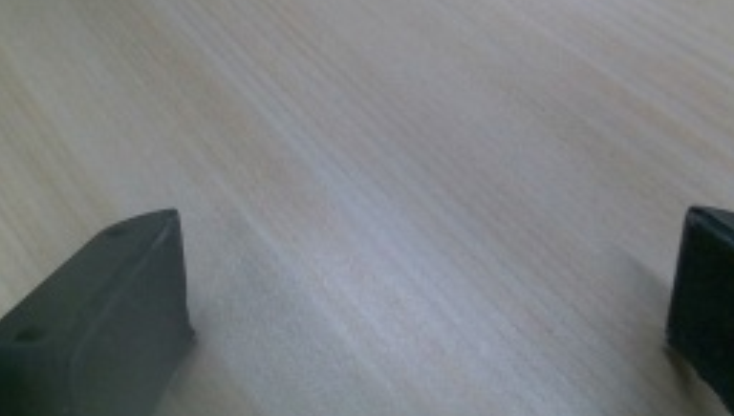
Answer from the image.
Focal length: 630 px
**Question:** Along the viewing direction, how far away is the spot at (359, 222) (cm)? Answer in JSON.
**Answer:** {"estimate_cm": 11.2}

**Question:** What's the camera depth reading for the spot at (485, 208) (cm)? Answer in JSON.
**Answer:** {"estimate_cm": 11.3}

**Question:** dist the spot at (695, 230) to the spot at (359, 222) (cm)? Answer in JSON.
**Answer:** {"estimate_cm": 5.4}

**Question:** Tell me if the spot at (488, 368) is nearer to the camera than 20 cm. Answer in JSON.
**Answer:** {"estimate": true}

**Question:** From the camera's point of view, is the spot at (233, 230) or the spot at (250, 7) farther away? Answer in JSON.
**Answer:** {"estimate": "spot at (250, 7)"}

